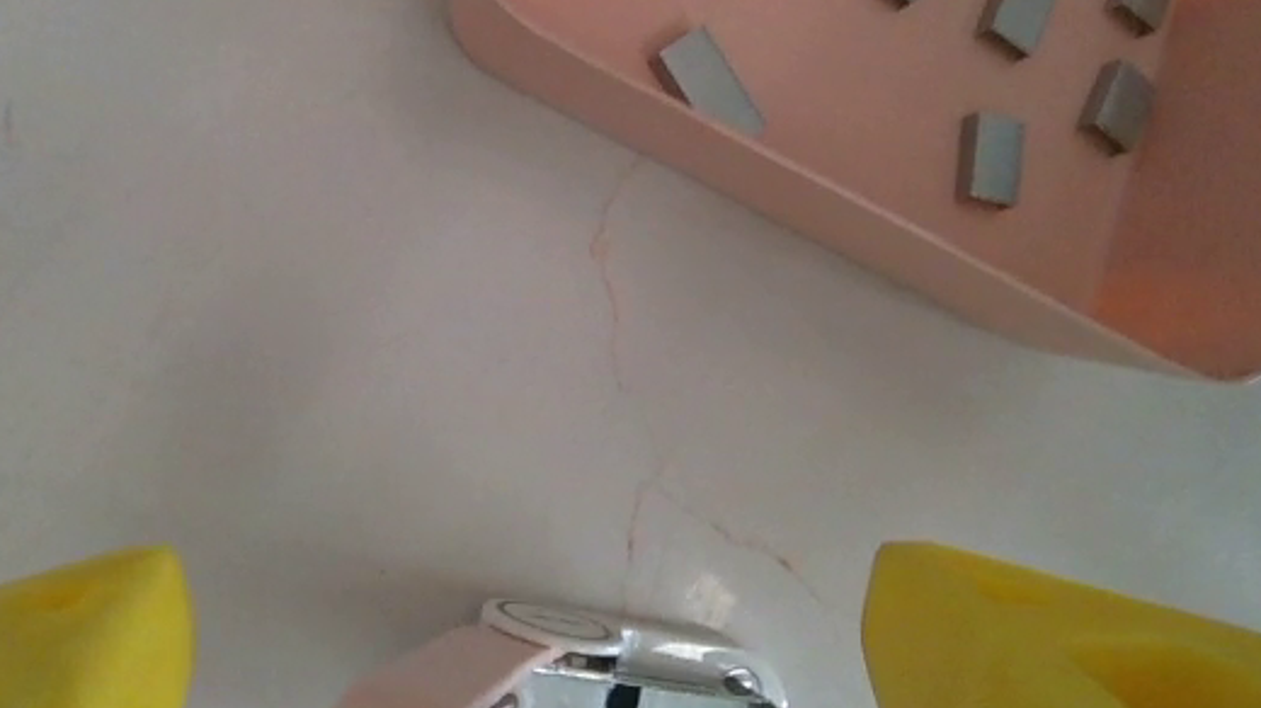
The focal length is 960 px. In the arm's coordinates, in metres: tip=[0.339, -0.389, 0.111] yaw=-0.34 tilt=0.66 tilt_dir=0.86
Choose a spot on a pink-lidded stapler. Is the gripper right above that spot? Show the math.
Pink-lidded stapler: pixel (541, 701)
Going straight down, the gripper lands at: (400, 501)
Gap right in the picture ~ 0.021 m
Gap up in the picture ~ -0.032 m
Picture right, in the arm's axes = (cos(yaw), sin(yaw)) = (cos(-0.34), sin(-0.34)) = (0.943, -0.333)
Picture up, in the arm's axes = (-sin(yaw), cos(yaw)) = (0.333, 0.943)
Move = gap right * picture right + gap up * picture up = 0.021 * (0.943, -0.333) + (-0.032) * (0.333, 0.943) = (0.009, -0.037) m
Target = tip + move = (0.339, -0.389) + (0.009, -0.037) = (0.348, -0.426) m
Length of the move = sqrt(0.009**2 + (-0.037)**2) = 0.038 m
Lined up (within 0.02 m)? 0.038 >= 0.02, so no
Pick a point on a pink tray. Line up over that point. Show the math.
Pink tray: pixel (1145, 258)
Going straight down, the gripper lands at: (400, 501)
Gap right in the picture ~ 0.167 m
Gap up in the picture ~ 0.049 m
Picture right, in the arm's axes = (cos(yaw), sin(yaw)) = (cos(-0.34), sin(-0.34)) = (0.943, -0.333)
Picture up, in the arm's axes = (-sin(yaw), cos(yaw)) = (0.333, 0.943)
Move = gap right * picture right + gap up * picture up = 0.167 * (0.943, -0.333) + 0.049 * (0.333, 0.943) = (0.174, -0.009) m
Target = tip + move = (0.339, -0.389) + (0.174, -0.009) = (0.513, -0.398) m
Length of the move = sqrt(0.174**2 + (-0.009)**2) = 0.174 m
Lined up before the move (within 0.02 m)? 0.174 >= 0.02, so no
